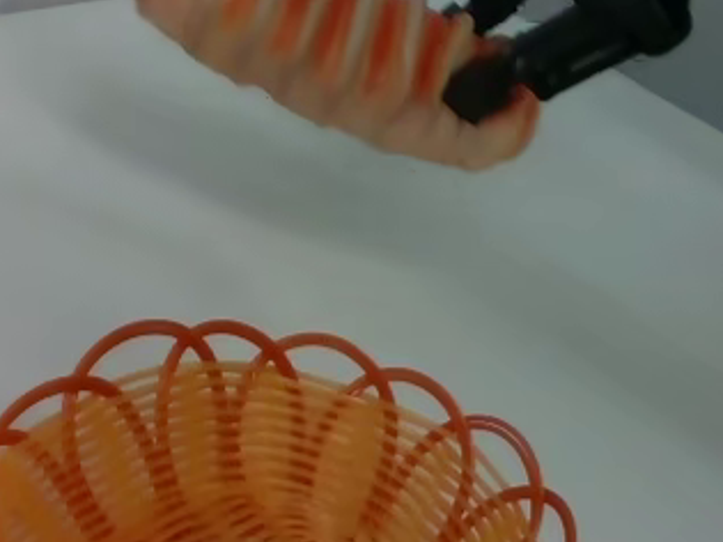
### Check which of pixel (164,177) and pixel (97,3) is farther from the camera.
Pixel (97,3)

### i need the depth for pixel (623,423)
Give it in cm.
Roughly 50.7 cm

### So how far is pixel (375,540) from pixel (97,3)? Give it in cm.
Roughly 35.1 cm

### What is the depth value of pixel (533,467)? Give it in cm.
Roughly 37.3 cm

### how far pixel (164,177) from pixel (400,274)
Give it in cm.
Roughly 9.7 cm

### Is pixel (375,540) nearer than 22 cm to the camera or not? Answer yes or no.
No

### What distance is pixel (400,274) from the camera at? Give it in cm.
Roughly 53.6 cm

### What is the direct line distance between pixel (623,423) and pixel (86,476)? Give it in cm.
Roughly 23.9 cm

